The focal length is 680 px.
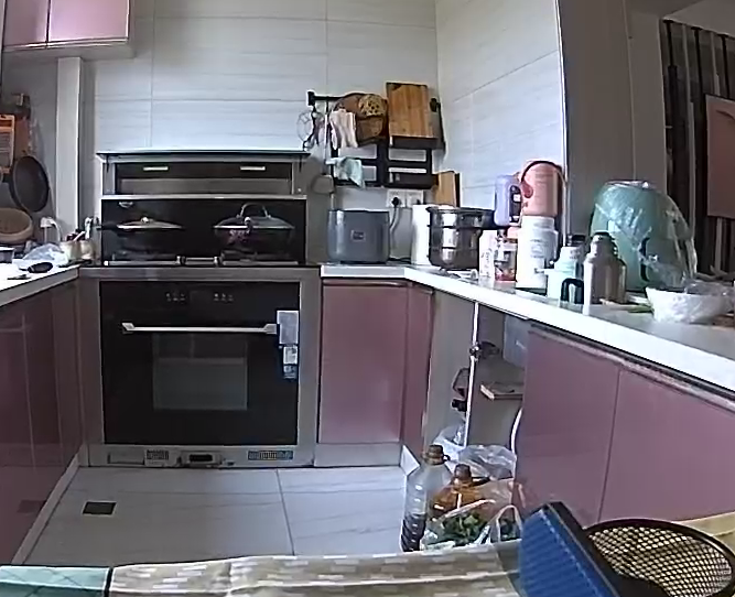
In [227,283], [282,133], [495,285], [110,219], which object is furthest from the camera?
[282,133]

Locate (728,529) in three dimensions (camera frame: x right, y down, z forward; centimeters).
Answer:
(33.3, 19.8, 52.1)

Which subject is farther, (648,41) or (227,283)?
(648,41)

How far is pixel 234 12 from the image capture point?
2.957 meters

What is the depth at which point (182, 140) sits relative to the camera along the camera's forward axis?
2966mm

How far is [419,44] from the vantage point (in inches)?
124.77

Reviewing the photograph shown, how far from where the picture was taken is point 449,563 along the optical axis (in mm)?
467

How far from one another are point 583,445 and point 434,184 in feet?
6.742

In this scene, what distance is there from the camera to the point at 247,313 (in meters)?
2.553

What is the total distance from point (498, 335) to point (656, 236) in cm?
54.7

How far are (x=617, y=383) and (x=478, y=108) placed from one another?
1.791 m

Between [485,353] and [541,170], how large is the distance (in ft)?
1.888

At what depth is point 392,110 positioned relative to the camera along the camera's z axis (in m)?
3.116

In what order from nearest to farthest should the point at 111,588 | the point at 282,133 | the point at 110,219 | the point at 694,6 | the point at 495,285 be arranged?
1. the point at 111,588
2. the point at 495,285
3. the point at 110,219
4. the point at 282,133
5. the point at 694,6

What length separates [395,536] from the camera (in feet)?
6.906

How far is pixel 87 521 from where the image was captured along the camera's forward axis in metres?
2.019

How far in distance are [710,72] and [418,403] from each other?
281.5 cm

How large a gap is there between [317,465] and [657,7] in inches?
121.18

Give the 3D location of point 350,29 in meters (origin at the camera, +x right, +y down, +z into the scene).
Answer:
(-0.045, -1.291, 3.088)

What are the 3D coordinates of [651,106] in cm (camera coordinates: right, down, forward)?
(161.3, -105.5, 344.4)

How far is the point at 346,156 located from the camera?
3.075 m

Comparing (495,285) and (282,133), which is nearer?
(495,285)

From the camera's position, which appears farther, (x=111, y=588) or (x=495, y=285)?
(x=495, y=285)
